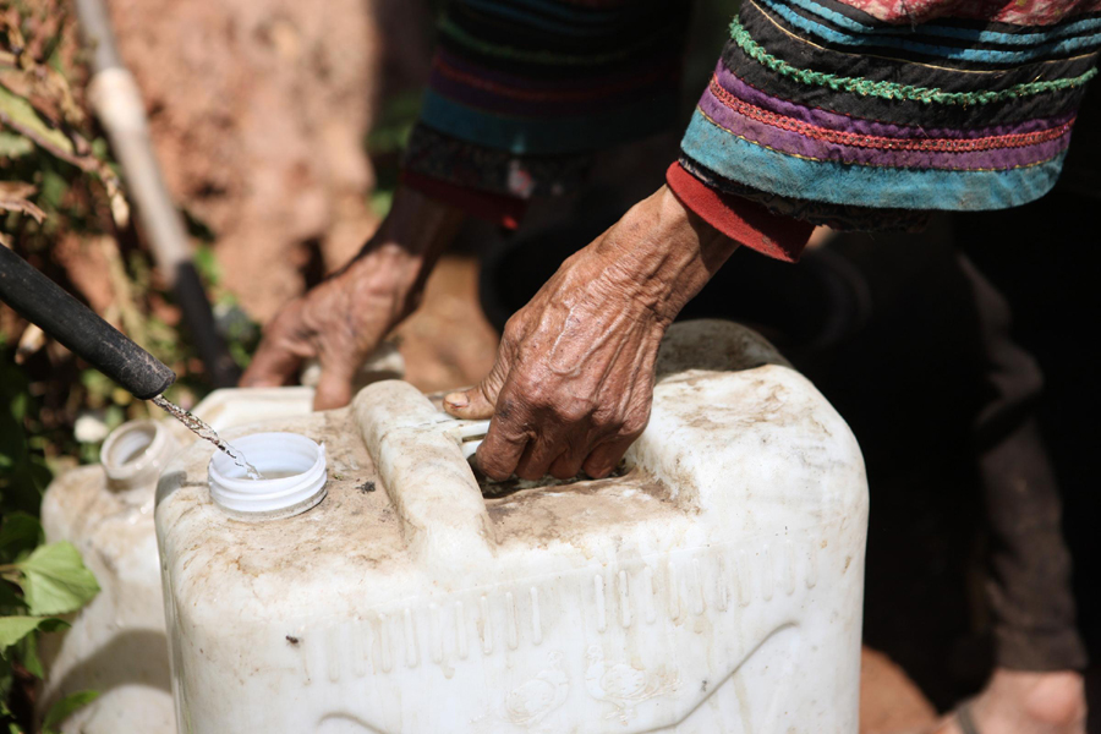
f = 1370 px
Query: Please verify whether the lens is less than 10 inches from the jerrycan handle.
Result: nope
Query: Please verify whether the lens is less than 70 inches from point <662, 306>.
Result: yep
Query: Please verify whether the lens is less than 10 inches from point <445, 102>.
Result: nope
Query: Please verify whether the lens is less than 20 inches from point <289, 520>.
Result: nope
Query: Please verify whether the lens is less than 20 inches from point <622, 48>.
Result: nope
